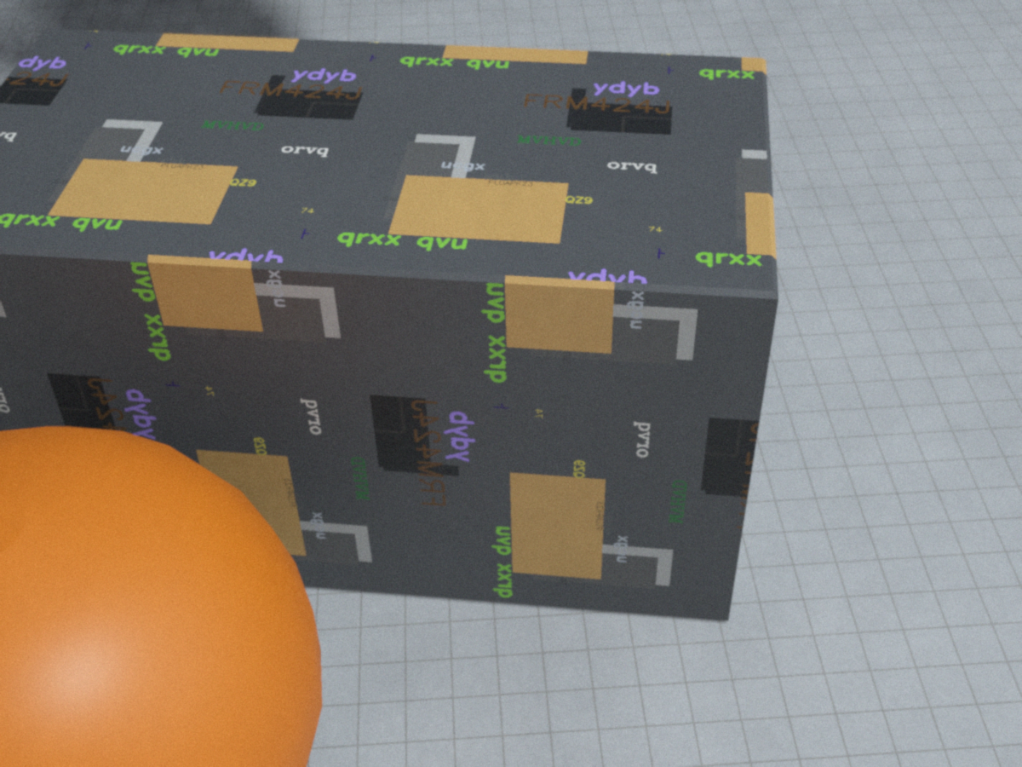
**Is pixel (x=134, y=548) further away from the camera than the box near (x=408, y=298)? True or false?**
false

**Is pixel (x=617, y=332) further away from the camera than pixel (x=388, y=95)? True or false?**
false

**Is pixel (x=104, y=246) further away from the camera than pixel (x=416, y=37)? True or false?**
false

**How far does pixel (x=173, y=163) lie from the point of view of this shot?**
21.1cm.

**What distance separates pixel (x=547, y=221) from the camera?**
I'd estimate 19.7cm.

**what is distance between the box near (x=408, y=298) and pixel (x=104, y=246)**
About 4.6cm, straight-line.

